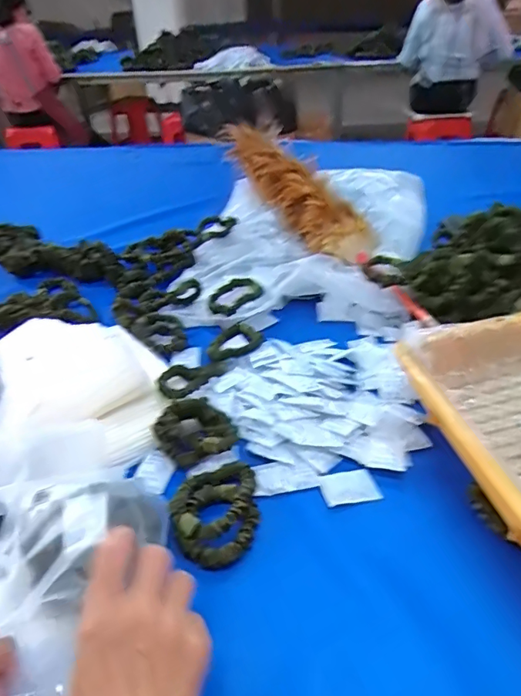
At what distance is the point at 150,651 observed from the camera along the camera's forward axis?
0.27 m

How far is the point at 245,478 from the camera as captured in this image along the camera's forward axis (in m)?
0.42

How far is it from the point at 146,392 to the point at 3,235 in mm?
565

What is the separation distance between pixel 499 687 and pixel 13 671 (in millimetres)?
318

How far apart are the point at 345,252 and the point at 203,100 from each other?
226.4 cm

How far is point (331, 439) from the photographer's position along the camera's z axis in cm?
47.1

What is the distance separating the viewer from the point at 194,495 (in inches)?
16.59

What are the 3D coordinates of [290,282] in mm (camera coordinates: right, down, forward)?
(40, -86, 645)

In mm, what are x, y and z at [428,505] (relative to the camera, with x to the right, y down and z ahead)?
(143, 135, 423)

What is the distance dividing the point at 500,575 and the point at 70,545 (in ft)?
1.05

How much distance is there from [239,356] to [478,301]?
29.4 cm

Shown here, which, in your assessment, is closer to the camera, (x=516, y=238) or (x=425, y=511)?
(x=425, y=511)

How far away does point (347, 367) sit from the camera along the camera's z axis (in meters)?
0.57

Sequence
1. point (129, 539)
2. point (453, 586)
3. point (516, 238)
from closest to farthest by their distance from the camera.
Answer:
point (129, 539) < point (453, 586) < point (516, 238)

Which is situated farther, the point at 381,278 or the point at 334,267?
the point at 334,267

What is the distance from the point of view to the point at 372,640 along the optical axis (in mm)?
356

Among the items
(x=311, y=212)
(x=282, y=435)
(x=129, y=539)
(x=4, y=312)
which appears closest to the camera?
(x=129, y=539)

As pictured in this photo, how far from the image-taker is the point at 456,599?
0.37 metres

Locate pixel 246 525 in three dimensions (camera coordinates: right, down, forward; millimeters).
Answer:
(-11, 143, 399)

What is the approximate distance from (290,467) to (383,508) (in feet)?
0.29

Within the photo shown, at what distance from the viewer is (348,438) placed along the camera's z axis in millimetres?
474

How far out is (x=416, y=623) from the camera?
0.36m

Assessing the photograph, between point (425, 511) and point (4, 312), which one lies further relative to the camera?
point (4, 312)
